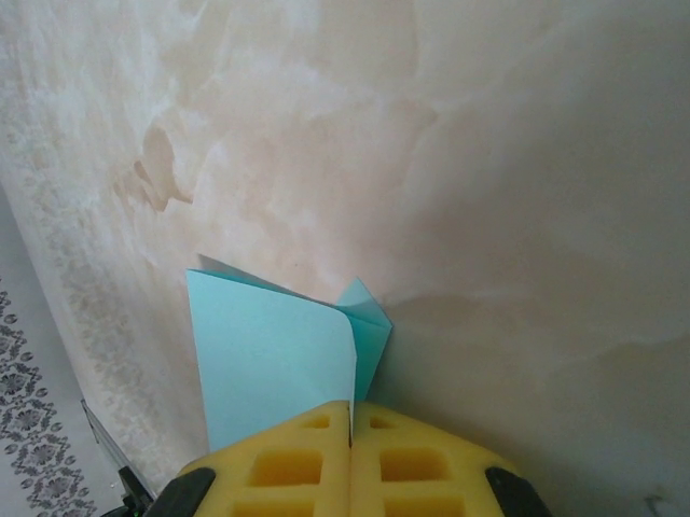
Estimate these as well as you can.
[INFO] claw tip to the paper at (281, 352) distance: 3 centimetres
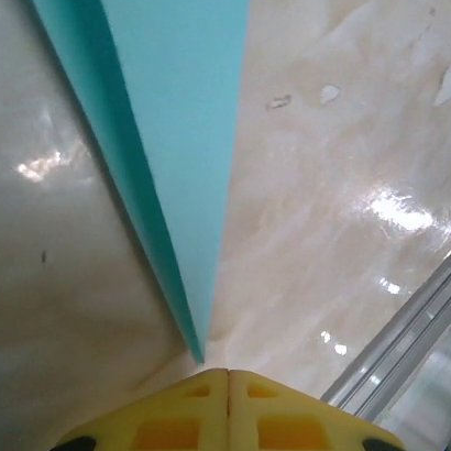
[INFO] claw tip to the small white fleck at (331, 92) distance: 7 centimetres
